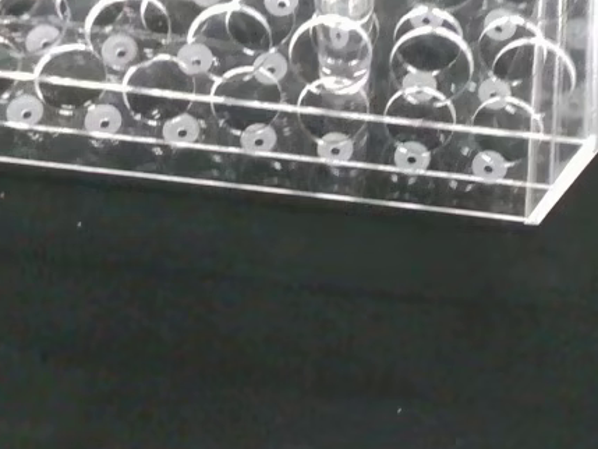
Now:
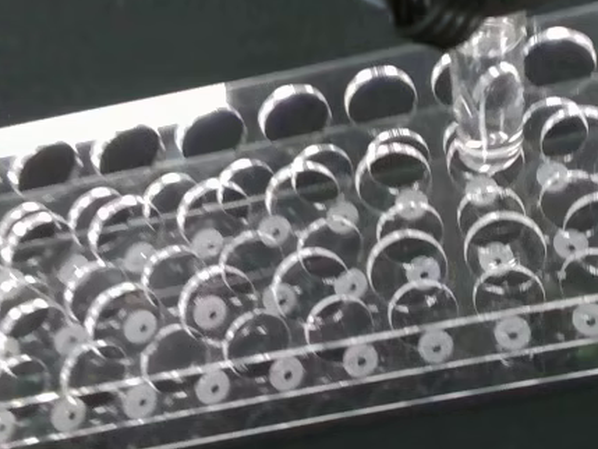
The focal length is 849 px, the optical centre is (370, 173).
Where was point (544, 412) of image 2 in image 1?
[338, 226]
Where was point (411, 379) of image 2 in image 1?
[225, 163]
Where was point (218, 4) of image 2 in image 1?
out of view
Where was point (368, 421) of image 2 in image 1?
[172, 189]
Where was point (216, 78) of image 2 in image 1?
out of view
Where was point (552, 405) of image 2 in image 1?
[348, 222]
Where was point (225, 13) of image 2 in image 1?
out of view
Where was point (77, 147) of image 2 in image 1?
out of view
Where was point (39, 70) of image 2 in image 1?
out of view
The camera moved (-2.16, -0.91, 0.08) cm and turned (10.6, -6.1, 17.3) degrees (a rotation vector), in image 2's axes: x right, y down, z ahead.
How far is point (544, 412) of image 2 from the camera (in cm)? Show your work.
Same point in image 1: (338, 226)
Lens distortion: small
Without the rotation = (338, 226) rotated by (-10.6, 6.1, -17.3) degrees = (470, 379)
Shift in x = 470 - 544 = -74 px
Pixels from centre = 470 - 370 = 100 px
Depth = (focal length × move right - pixels from centre × move ahead) / shift = (849 × (-2.16) - 100 × 0.08) / (-74) = (-1833.84 - 8) / (-74) = -1841.84 / (-74) = 24.9 cm
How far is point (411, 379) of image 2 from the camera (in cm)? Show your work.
Same point in image 1: (225, 163)
Lens distortion: small
Without the rotation = (225, 163) rotated by (-10.6, 6.1, -17.3) degrees = (341, 349)
Shift in x = 341 - 411 = -70 px
Pixels from centre = 341 - 370 = -29 px
Depth = (focal length × move right - pixels from centre × move ahead) / shift = (849 × (-2.16) - (-29) × 0.08) / (-70) = (-1833.84 - (-2.32)) / (-70) = -1831.52 / (-70) = 26.2 cm
